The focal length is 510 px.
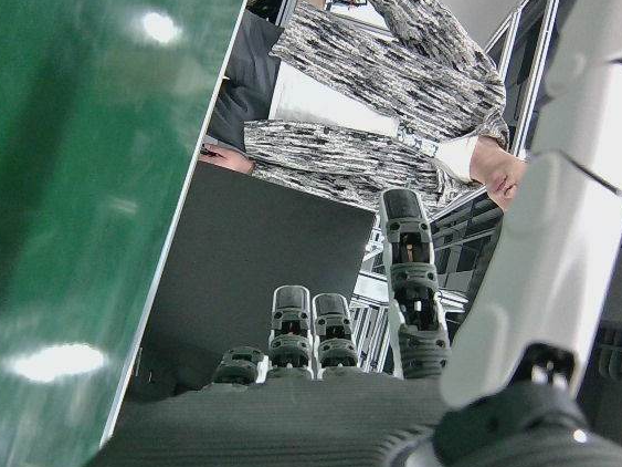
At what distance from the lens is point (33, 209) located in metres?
0.152

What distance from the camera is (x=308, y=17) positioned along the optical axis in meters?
1.308

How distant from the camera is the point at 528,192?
0.091 m

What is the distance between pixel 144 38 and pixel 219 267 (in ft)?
1.343

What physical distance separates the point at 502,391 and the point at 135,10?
16.8 centimetres

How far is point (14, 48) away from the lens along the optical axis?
0.129m

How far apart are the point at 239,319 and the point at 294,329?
1.212 ft

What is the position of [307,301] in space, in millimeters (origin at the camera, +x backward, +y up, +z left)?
(-247, -33, 2)

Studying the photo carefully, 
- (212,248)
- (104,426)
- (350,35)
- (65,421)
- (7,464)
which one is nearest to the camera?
(7,464)

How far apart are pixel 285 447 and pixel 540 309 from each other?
0.050 meters

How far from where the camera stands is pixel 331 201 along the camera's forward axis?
55.3 centimetres

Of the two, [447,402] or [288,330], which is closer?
[447,402]

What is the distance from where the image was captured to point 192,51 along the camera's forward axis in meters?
0.243

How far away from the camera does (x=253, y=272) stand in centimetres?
57.6

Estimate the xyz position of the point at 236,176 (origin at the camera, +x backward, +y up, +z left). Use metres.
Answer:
(-0.569, 0.063, 0.082)

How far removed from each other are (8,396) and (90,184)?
0.246ft

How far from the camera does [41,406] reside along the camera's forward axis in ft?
0.604

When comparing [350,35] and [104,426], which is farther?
[350,35]

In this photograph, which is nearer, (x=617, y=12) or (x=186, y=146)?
(x=617, y=12)

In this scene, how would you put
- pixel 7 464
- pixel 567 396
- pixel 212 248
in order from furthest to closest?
pixel 212 248 → pixel 7 464 → pixel 567 396

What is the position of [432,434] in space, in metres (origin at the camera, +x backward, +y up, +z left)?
(-0.094, -0.037, -0.023)

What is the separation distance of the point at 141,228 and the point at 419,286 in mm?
128

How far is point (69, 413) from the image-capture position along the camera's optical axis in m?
0.208
